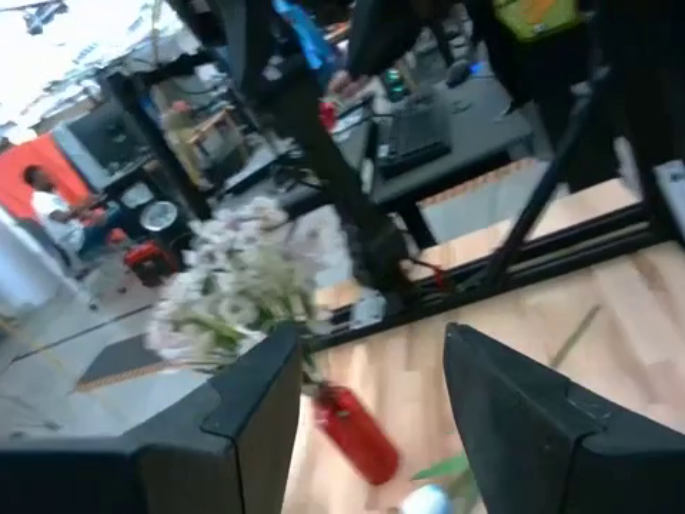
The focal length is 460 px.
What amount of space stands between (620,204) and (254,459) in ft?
2.369

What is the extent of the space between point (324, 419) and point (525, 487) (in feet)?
1.394

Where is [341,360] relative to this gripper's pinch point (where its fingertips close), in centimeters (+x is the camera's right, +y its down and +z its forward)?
(-0.9, 13.9, 60.0)

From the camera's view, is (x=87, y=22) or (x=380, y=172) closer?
(x=380, y=172)

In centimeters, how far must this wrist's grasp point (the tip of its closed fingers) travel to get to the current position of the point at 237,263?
31.1

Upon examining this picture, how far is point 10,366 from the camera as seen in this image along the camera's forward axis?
434.7 centimetres

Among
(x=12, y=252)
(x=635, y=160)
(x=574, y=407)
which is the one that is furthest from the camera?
(x=12, y=252)

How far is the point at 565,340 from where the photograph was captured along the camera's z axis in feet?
1.760

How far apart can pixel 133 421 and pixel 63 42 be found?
402.8cm

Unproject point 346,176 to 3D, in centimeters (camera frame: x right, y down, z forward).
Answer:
(0.4, -10.3, 59.6)

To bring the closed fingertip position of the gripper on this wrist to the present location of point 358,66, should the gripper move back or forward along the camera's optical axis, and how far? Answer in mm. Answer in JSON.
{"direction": "forward", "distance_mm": 132}

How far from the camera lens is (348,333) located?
732mm

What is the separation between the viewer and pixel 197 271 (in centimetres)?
41.0

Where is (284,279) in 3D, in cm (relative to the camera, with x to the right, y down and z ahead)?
(-4.9, 1.9, 39.2)

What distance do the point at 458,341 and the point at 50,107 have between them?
570.2 cm

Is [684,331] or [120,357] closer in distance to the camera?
[684,331]

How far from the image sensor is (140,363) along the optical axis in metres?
3.014

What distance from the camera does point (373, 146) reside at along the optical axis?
3.582 ft

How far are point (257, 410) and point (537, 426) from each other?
4.1 centimetres

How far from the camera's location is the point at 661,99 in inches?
18.91

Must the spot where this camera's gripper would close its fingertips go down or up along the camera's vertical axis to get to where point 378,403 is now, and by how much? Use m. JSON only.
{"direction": "down", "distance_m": 0.171}

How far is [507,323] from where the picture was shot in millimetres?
602

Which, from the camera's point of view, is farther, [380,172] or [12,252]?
[12,252]

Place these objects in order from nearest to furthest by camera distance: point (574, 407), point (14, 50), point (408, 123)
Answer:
point (574, 407)
point (408, 123)
point (14, 50)

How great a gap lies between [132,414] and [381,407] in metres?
2.412

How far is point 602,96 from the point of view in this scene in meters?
0.490

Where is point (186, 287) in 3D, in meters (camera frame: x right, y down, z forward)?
(-0.138, 0.027, 0.403)
